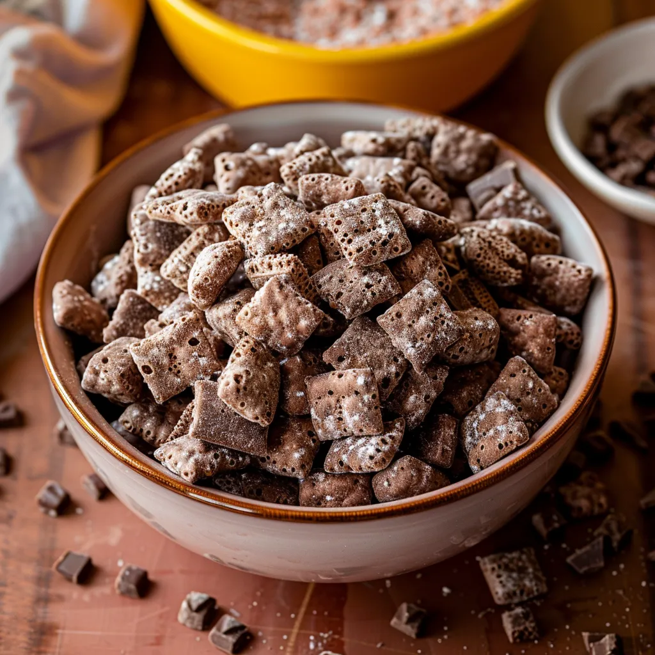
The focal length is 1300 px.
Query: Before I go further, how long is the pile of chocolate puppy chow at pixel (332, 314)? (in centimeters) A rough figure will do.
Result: 15 cm.
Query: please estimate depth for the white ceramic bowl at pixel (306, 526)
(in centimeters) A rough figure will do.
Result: 36 cm.
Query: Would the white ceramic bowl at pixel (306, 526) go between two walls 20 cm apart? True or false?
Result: True.
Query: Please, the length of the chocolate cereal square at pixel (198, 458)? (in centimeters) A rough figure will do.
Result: 3 cm.
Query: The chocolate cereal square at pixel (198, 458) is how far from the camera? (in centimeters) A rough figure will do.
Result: 36 cm.
